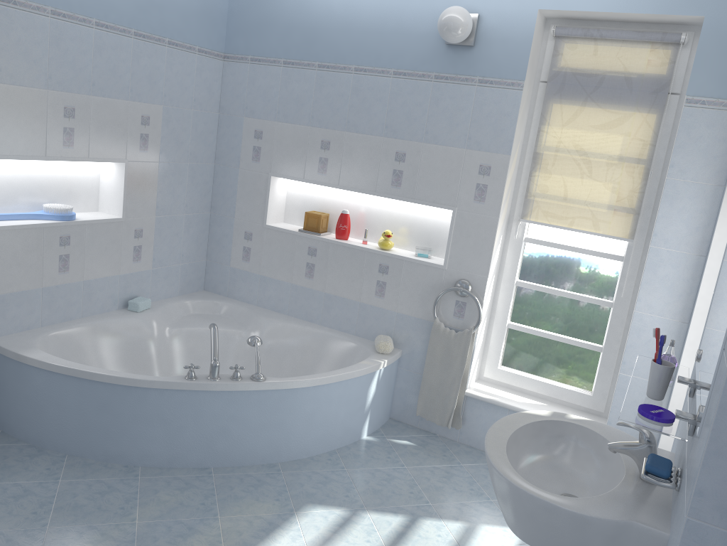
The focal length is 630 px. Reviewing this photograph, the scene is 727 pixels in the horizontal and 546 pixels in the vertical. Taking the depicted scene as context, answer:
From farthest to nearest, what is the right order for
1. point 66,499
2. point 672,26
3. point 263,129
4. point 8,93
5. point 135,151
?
point 263,129, point 135,151, point 672,26, point 8,93, point 66,499

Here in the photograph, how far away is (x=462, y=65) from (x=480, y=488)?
7.31ft

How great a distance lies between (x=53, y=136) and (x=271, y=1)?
158 centimetres

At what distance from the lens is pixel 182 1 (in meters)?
3.69

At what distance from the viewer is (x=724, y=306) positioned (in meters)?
1.53

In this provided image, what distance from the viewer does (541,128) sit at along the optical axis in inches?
134

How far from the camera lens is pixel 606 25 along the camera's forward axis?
323 centimetres

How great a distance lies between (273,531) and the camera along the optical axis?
8.72ft

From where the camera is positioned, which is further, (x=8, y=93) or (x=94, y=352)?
(x=94, y=352)

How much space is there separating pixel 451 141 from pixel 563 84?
65 cm

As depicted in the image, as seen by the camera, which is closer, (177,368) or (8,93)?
(8,93)

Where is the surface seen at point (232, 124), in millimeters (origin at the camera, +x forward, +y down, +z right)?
(4136, -977, -860)

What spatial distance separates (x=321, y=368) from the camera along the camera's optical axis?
12.7 ft

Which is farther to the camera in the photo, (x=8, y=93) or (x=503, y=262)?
(x=503, y=262)

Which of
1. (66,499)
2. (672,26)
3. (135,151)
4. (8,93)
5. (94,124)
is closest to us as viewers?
(66,499)

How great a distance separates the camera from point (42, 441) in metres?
3.03

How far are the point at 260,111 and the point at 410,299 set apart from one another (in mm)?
1540

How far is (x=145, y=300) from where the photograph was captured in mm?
3832

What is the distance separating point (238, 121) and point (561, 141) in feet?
6.69

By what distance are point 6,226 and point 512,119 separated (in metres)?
2.58

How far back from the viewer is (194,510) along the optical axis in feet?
8.94

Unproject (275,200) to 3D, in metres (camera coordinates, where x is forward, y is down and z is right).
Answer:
(4.14, -0.47, -0.58)

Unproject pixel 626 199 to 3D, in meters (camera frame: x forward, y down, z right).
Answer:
(3.26, -0.38, 1.36)
